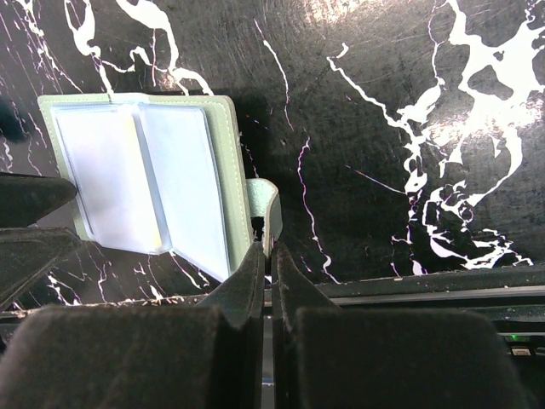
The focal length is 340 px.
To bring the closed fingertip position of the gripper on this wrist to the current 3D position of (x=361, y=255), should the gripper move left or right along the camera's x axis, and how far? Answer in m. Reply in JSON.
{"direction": "right", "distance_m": 0.051}

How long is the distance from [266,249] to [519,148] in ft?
0.383

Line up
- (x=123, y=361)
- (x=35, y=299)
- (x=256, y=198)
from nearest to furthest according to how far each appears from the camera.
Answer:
(x=123, y=361), (x=256, y=198), (x=35, y=299)

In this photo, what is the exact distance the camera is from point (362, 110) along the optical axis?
156 mm

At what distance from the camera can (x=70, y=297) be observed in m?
0.302

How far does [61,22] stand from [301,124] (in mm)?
151

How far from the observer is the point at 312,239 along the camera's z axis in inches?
7.63

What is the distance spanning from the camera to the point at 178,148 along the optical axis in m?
0.170

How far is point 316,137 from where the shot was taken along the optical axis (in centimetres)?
16.9

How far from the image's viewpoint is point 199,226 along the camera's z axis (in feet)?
0.606

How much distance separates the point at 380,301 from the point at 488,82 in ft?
0.412

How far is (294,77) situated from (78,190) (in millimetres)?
167

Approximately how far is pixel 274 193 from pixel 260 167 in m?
0.034

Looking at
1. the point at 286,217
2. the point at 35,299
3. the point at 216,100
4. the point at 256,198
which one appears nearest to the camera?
the point at 216,100

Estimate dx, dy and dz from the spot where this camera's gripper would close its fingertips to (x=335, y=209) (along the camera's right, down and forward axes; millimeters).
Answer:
(35, -19, 32)

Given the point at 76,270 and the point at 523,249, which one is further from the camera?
the point at 76,270

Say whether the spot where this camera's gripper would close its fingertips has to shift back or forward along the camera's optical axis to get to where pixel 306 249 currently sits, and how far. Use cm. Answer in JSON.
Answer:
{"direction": "forward", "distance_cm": 4.8}

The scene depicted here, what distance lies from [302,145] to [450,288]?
11.1 centimetres

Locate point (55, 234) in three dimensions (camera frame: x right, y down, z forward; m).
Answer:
(-0.113, 0.014, 0.171)

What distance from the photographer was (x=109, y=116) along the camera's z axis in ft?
0.622

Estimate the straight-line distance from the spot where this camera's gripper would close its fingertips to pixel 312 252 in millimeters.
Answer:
55

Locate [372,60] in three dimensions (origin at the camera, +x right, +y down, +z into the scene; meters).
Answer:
(0.044, -0.065, 0.147)

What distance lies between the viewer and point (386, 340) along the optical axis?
31mm

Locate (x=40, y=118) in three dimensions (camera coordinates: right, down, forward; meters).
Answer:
(-0.158, -0.061, 0.225)

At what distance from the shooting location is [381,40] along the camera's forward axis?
0.142 m

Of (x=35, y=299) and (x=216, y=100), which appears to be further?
(x=35, y=299)

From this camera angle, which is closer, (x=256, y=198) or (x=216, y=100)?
(x=216, y=100)
